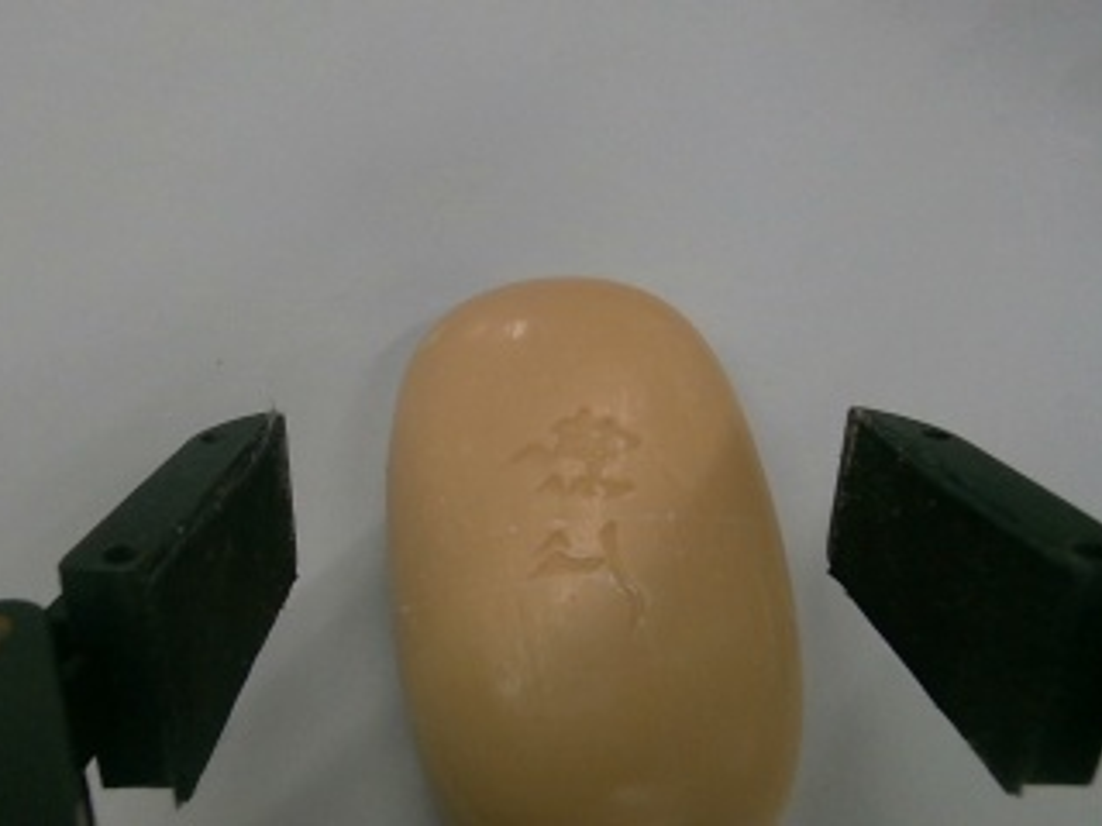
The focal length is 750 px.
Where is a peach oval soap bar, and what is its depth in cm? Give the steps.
Location: (594, 610)
Edge pixels: (390, 552), (780, 552)
Size in the image = 780 - 390 = 390 px
Physical size ≈ 5.5 cm
Depth = focal length * physical size / size in the image = 750 * 5.5 / 390 = 10.6 cm
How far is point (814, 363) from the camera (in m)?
0.141
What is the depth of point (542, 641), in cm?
9.7
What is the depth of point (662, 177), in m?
0.162
